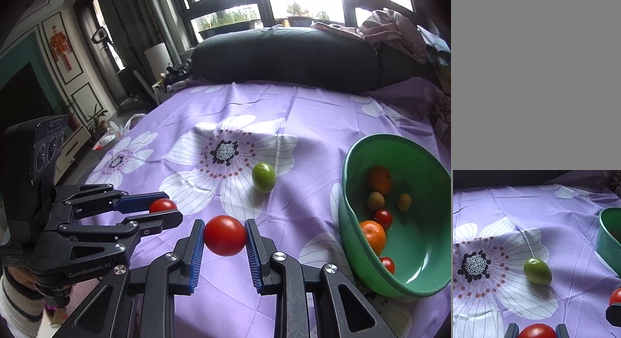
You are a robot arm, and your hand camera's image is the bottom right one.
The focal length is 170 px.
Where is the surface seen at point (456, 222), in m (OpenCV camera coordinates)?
(-0.168, -0.072, 0.329)

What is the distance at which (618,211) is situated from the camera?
0.32 metres

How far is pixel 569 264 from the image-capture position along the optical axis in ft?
0.83

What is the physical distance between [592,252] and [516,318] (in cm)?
15.3

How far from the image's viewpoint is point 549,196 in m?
0.49

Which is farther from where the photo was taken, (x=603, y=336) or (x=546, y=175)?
(x=546, y=175)

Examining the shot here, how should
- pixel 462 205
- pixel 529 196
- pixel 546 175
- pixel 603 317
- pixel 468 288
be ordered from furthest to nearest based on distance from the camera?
1. pixel 546 175
2. pixel 529 196
3. pixel 462 205
4. pixel 468 288
5. pixel 603 317

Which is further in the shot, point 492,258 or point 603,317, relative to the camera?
point 492,258

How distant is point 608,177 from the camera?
632 millimetres

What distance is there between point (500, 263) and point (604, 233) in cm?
16.3

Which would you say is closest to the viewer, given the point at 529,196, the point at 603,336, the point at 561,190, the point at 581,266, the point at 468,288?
the point at 603,336

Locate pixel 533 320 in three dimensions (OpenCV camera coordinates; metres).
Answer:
(-0.005, 0.080, 0.196)

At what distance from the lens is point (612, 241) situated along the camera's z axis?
22.5 centimetres

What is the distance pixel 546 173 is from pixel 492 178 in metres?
0.20

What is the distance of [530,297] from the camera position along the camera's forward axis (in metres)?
0.22

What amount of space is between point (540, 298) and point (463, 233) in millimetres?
173

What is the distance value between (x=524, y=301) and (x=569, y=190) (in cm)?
42.6

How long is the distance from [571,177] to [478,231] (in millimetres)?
478

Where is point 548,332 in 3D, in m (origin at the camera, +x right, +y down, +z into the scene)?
(0.007, 0.049, 0.099)

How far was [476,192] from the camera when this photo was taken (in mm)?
474

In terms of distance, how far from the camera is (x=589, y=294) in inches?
8.74

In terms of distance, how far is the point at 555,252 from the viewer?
27.6 cm

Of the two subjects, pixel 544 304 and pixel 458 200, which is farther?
pixel 458 200
